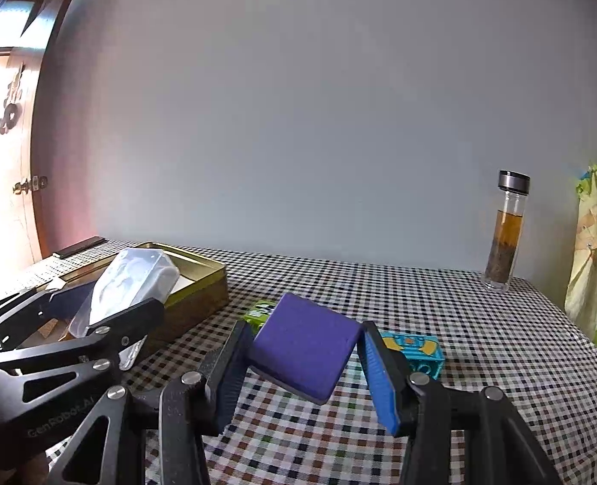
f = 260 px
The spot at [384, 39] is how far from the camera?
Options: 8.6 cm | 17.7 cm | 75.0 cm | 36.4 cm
36.4 cm
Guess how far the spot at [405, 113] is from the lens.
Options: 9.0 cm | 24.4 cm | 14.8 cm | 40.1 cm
40.1 cm
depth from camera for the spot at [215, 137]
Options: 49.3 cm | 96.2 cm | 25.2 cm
49.3 cm
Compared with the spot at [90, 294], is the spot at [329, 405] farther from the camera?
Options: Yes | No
Yes
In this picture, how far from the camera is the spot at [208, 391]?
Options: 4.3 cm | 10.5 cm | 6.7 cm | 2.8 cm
6.7 cm
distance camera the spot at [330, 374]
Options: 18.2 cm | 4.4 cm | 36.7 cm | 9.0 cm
9.0 cm
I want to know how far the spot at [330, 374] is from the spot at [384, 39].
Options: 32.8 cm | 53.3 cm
53.3 cm
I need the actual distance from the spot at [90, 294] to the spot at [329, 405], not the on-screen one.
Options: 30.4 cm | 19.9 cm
19.9 cm
